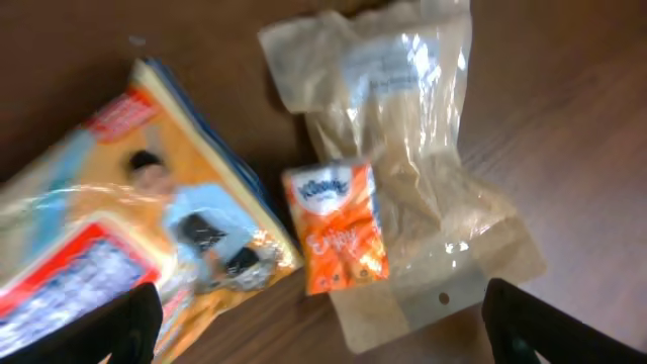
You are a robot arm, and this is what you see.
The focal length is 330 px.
Would you say the packet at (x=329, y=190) is wider than 100 millimeters? Write 1 for yes and 0 for no. Answer: 0
Hey, in this wrist-cam shot, is the bag at (x=369, y=71) down or up from the packet? Answer: up
